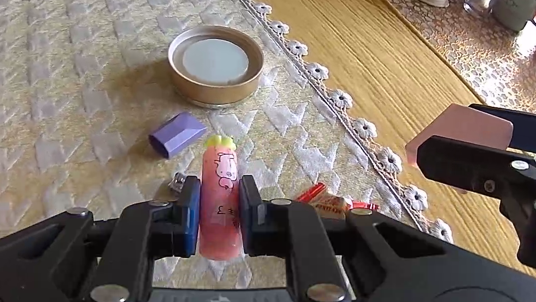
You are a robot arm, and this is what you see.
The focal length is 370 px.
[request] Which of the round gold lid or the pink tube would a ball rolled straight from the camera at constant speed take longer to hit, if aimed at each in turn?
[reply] the round gold lid
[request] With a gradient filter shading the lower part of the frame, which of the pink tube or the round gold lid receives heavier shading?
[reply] the pink tube
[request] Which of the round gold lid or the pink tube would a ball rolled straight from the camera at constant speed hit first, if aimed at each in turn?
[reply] the pink tube
